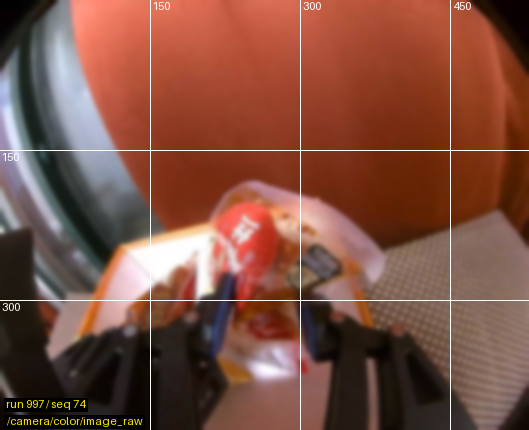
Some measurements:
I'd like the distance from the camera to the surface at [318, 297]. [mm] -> roughly 88 mm
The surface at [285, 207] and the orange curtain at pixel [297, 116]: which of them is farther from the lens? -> the orange curtain at pixel [297, 116]
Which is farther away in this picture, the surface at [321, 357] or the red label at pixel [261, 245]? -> the red label at pixel [261, 245]
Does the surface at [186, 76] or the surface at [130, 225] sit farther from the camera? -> the surface at [130, 225]
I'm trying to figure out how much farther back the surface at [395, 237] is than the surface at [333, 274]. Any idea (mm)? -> roughly 238 mm
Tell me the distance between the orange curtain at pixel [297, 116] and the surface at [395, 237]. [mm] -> roughly 273 mm
